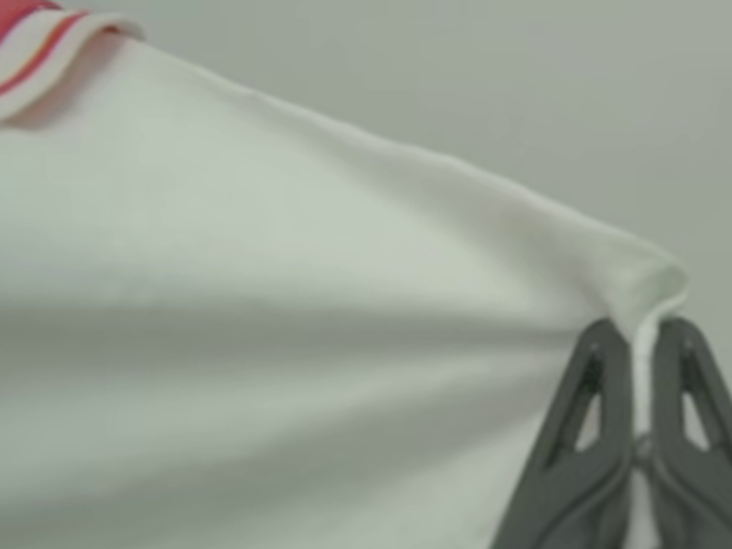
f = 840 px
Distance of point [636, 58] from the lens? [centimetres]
Close to 51.2 centimetres.
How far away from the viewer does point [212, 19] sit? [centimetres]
Around 58.8 centimetres.
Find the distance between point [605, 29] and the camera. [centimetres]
Approximately 51.4 centimetres.
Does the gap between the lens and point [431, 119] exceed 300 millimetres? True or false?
true
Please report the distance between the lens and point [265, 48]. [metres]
Roughly 0.582 metres.
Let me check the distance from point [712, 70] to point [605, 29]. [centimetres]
The distance is about 7.4 centimetres.
